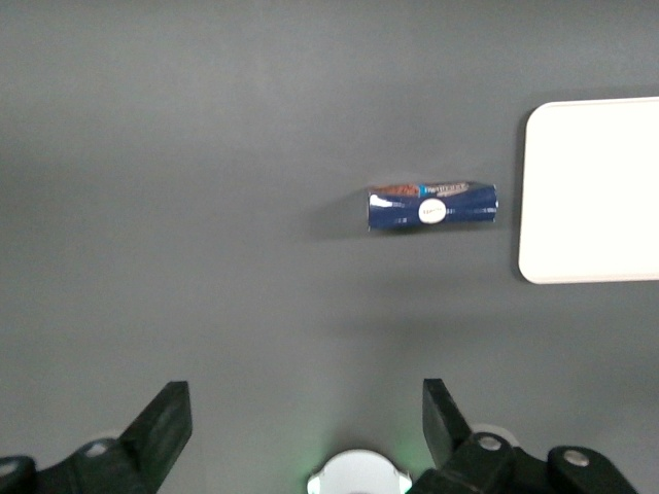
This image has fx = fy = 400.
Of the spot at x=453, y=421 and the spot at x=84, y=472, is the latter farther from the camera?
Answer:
no
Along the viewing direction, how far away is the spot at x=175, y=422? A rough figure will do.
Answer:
Approximately 136 mm.
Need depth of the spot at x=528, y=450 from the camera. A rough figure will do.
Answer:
Maybe 535 mm.
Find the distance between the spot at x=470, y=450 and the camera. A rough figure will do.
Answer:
That's 101 mm.
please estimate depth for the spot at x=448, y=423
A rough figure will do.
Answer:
115 mm.
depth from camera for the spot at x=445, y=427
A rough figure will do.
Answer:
Depth: 115 mm.
